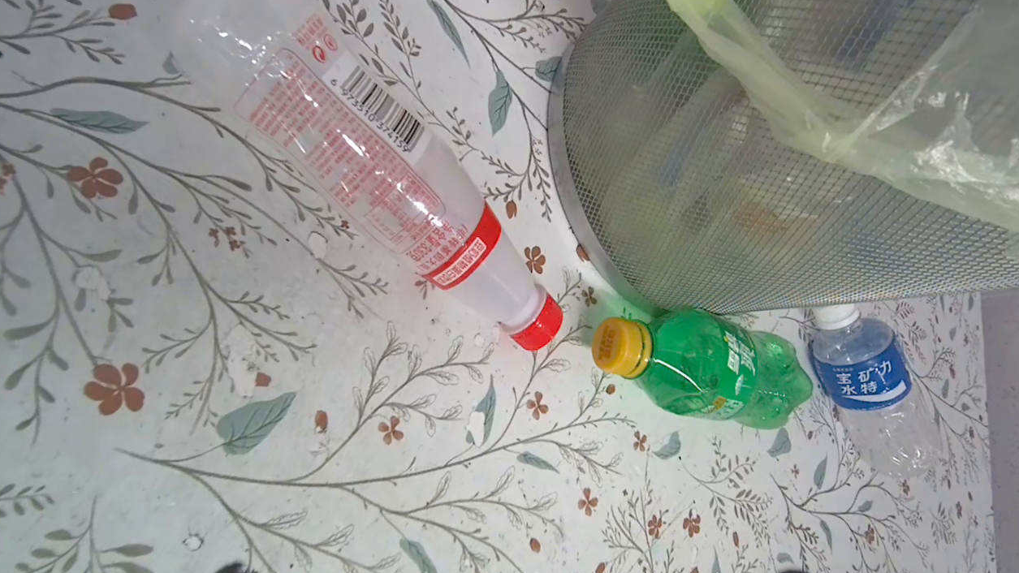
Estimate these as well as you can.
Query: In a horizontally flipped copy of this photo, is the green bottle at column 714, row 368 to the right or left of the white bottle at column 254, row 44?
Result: left
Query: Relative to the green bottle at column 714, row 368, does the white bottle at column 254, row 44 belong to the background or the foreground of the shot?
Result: the foreground
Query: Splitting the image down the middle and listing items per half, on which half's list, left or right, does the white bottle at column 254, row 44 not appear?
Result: right
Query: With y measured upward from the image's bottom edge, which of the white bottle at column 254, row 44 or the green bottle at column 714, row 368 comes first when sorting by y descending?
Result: the white bottle
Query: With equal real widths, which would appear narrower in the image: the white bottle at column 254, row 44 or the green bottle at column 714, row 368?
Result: the green bottle
